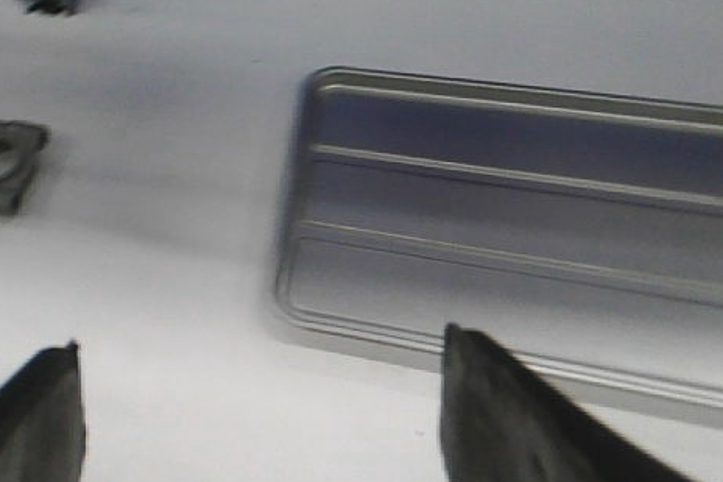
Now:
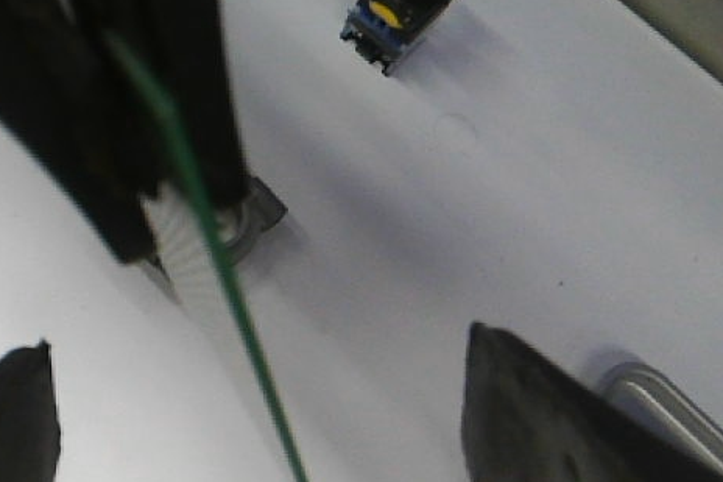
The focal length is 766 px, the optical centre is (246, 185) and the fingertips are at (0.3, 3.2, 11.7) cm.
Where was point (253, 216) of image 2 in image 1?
[22, 145]
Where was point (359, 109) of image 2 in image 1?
[62, 45]
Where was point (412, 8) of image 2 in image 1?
out of view
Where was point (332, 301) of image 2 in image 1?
[111, 161]
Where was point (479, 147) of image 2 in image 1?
[158, 18]
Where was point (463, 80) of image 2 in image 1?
out of view
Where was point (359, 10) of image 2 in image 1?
out of view
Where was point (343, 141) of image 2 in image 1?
[61, 69]
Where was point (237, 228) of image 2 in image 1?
[12, 160]
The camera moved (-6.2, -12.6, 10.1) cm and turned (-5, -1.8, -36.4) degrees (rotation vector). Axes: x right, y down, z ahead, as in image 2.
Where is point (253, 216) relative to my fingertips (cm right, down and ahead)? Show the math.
Match in image 1: (22, 145)
Lens distortion: small
Without the rotation = (22, 145) rotated by (5, 1.8, 36.4) degrees = (131, -37)
Parallax in y = -37 - 216 = -253 px
Pixels from centre = -37 - 185 = -222 px
Depth = (focal length · move down - pixels from centre · move ahead) / parallax = (766 · (-12.6) - (-222) · 10.1) / (-253) = (-9651.6 - (-2242.2)) / (-253) = -7409.4 / (-253) = 29.3 cm
Right of the camera = (x - centre x) · depth / focal length = (253 - 246) · 29.3 / 766 = 0.3 cm
Down from the camera = (y - centre y) · depth / focal length = (216 - 185) · 29.3 / 766 = 1.2 cm
Offset = (right, down, depth) - fingertips = (0.3, 1.2, 29.3) - (0.3, 3.2, 11.7) = (0.0, -2.0, 17.6) cm
Between the fingers? no
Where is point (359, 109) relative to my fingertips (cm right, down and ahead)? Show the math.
Match in image 1: (62, 45)
Lens distortion: small
Without the rotation = (62, 45) rotated by (5, 1.8, 36.4) degrees = (223, -97)
Parallax in y = -97 - 109 = -206 px
Pixels from centre = -97 - 185 = -282 px
Depth = (focal length · move down - pixels from centre · move ahead) / parallax = (766 · (-12.6) - (-282) · 10.1) / (-206) = (-9651.6 - (-2848.2)) / (-206) = -6803.4 / (-206) = 33.0 cm
Right of the camera = (x - centre x) · depth / focal length = (359 - 246) · 33.0 / 766 = 4.9 cm
Down from the camera = (y - centre y) · depth / focal length = (109 - 185) · 33.0 / 766 = -3.3 cm
Offset = (right, down, depth) - fingertips = (4.9, -3.3, 33.0) - (0.3, 3.2, 11.7) = (4.6, -6.5, 21.3) cm
Between the fingers? no
